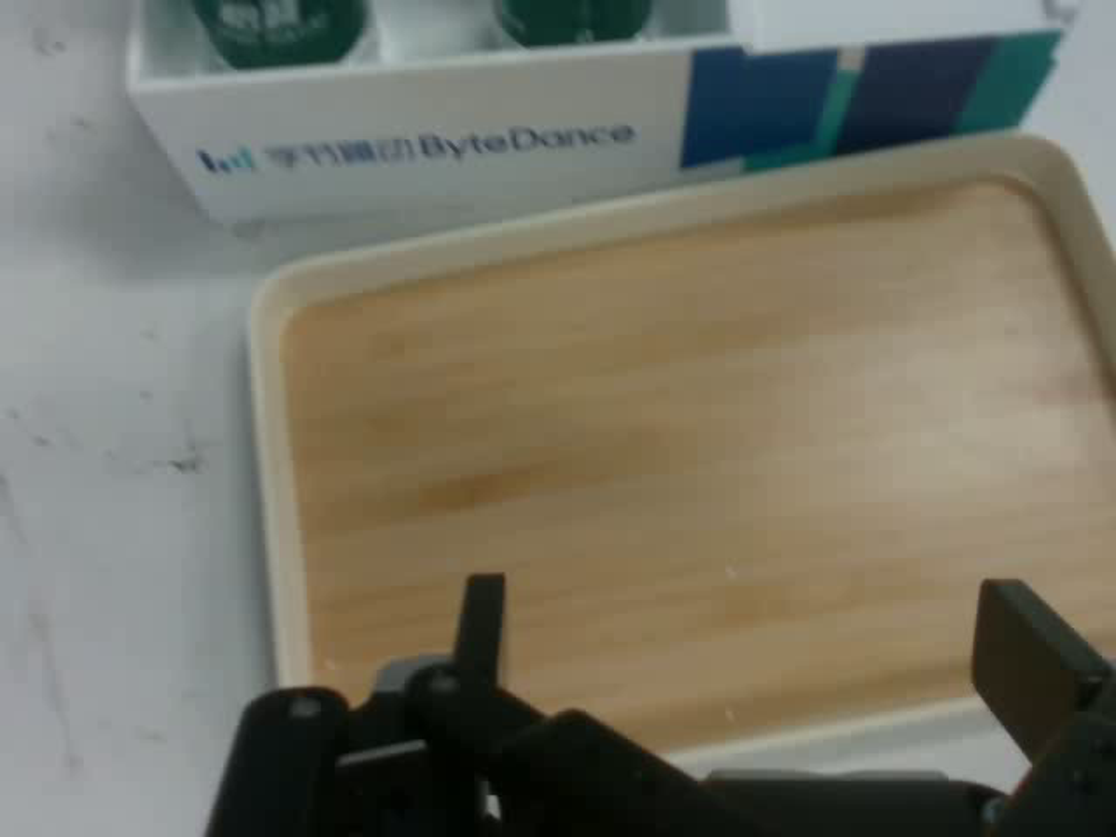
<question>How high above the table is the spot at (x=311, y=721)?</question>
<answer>23.0 centimetres</answer>
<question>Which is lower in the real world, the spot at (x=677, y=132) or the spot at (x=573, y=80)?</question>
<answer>the spot at (x=677, y=132)</answer>
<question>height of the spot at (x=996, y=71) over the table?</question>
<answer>5.1 centimetres</answer>
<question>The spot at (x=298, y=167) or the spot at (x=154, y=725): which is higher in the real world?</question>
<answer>the spot at (x=298, y=167)</answer>
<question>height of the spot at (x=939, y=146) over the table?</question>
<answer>1.6 centimetres</answer>
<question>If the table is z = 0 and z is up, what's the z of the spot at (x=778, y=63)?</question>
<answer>6.5 centimetres</answer>
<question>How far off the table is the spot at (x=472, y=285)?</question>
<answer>0.0 centimetres</answer>
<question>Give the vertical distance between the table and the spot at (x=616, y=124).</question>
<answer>4.2 centimetres</answer>
